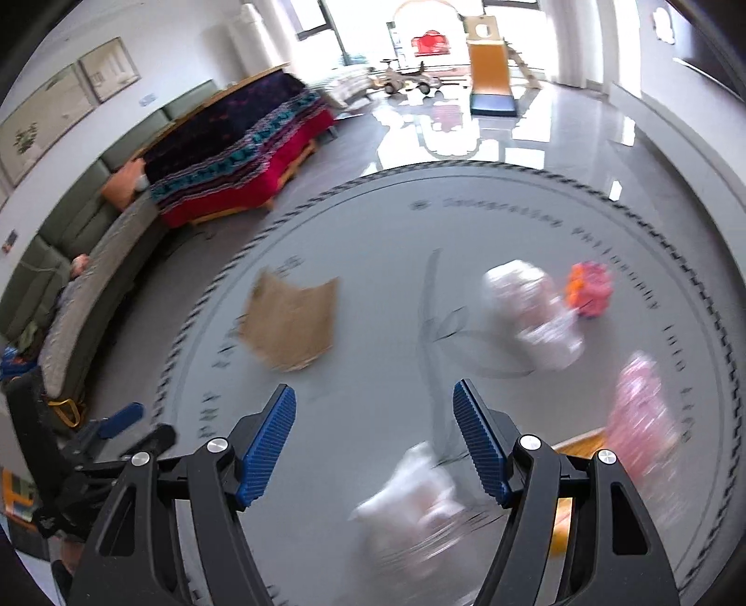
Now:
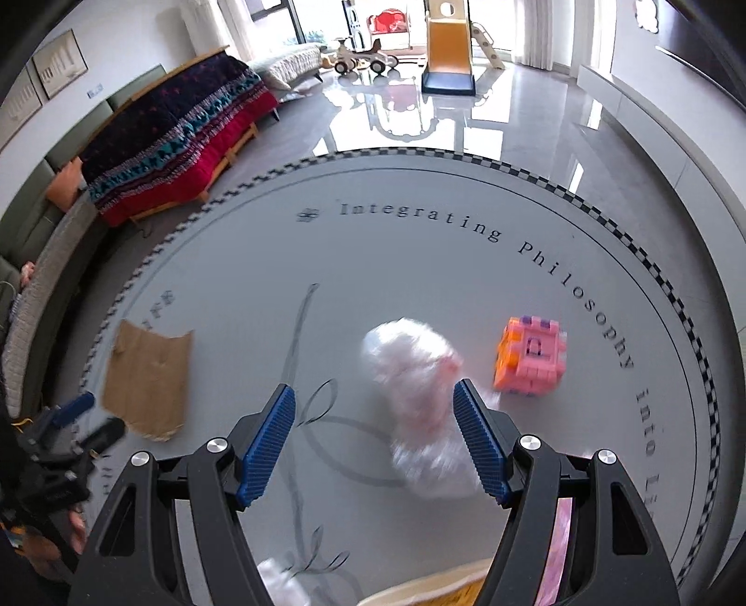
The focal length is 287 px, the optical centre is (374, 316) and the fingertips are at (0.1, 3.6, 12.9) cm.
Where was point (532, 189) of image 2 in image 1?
[578, 193]
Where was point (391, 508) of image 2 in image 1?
[518, 393]
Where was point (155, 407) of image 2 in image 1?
[290, 341]
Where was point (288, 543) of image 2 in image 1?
[430, 434]
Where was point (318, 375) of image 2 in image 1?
[450, 305]
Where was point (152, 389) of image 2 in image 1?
[287, 327]
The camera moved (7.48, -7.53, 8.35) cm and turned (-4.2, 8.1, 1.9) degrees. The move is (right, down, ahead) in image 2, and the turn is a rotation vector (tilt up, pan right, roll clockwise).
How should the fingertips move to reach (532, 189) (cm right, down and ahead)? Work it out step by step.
Match in image 1: (578, 193)
Lens distortion: too large to triangulate
Estimated depth ≈ 25.0 cm
Right of the camera ≈ 16.9 cm
Down from the camera ≈ -13.4 cm
From the fingertips = (right, down, depth) - fingertips = (16.9, -13.4, 25.0) - (0.1, 3.6, 12.9) = (16.8, -17.0, 12.1) cm
Between the fingers? no
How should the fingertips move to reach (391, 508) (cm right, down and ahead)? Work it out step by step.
Match in image 1: (518, 393)
Lens distortion: too large to triangulate
Estimated depth ≈ 15.0 cm
Right of the camera ≈ 1.1 cm
Down from the camera ≈ 12.0 cm
From the fingertips = (right, down, depth) - fingertips = (1.1, 12.0, 15.0) - (0.1, 3.6, 12.9) = (1.0, 8.4, 2.1) cm
Between the fingers? no
